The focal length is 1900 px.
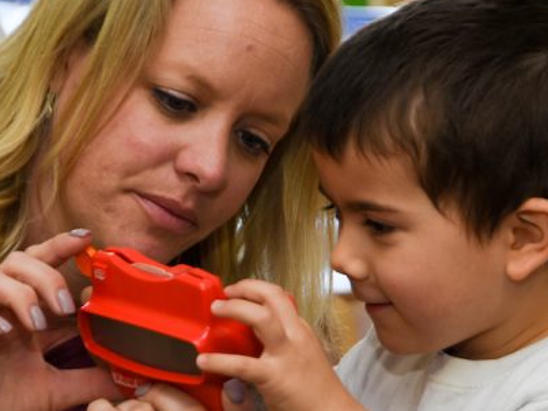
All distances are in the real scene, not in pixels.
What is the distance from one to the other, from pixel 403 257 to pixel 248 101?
0.98 feet

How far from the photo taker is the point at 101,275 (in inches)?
49.5

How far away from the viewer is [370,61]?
1.29 metres

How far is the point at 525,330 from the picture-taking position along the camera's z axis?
1.32m

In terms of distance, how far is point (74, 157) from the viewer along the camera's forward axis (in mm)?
1543

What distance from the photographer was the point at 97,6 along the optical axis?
1557 millimetres

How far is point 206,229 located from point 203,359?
0.40 metres

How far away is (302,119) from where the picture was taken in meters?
1.35

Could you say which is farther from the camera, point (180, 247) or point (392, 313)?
point (180, 247)

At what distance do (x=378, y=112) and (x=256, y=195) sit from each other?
44 centimetres

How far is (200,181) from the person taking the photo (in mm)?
1489

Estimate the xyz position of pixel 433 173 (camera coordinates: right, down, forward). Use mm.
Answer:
(104, -21, 1245)

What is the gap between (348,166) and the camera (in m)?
1.28

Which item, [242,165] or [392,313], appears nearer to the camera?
[392,313]

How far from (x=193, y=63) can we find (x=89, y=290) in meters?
0.24

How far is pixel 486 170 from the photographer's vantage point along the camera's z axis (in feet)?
4.09

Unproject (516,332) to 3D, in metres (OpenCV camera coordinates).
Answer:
(0.17, 0.09, 1.32)

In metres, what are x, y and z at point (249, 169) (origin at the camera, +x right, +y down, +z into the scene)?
(-0.02, -0.03, 1.54)

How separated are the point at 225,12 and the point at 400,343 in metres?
0.37

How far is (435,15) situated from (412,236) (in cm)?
15
